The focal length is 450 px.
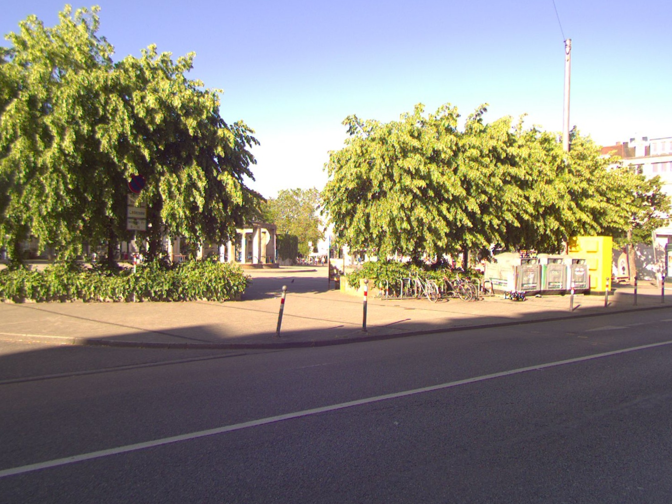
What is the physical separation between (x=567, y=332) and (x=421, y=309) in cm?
394

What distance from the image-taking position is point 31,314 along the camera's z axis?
379 inches

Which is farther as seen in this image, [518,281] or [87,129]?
[518,281]

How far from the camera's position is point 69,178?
1144 cm

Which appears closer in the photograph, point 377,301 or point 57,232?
point 57,232

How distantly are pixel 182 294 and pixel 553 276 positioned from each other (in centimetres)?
1423

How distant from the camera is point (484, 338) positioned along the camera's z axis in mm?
8971

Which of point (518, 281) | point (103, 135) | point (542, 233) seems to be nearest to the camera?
point (103, 135)

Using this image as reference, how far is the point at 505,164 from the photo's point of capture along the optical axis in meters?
18.2

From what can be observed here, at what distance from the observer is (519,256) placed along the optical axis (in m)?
17.5

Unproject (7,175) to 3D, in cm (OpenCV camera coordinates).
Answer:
(-911, -203, 1193)

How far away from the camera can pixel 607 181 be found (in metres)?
21.5

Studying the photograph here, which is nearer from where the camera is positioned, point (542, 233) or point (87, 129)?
point (87, 129)

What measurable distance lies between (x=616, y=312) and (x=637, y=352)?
7298mm

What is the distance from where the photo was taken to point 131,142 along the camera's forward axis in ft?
40.6

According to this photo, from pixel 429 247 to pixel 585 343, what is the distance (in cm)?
838

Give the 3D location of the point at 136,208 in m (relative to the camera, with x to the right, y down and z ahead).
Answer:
(-5.97, -1.25, 13.10)

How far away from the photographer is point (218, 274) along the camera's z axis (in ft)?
45.3

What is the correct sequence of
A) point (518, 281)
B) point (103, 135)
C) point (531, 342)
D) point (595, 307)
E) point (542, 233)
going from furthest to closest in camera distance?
point (542, 233)
point (518, 281)
point (595, 307)
point (103, 135)
point (531, 342)

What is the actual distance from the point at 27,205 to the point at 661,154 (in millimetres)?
82358

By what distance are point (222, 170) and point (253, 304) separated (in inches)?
161

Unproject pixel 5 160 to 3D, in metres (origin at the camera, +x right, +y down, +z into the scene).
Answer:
(-8.19, -2.19, 10.65)

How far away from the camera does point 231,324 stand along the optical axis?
944cm
